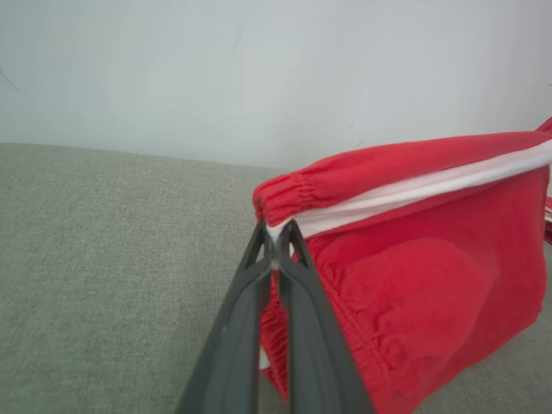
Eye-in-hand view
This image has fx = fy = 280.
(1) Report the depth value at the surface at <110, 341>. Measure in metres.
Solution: About 0.143 m
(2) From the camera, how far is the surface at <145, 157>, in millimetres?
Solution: About 313 mm
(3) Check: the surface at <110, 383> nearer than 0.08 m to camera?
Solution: No
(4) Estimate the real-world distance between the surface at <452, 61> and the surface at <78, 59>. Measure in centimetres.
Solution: About 58.0 cm
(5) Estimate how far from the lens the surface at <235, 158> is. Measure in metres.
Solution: About 0.485 m
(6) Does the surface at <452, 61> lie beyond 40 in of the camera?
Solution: No
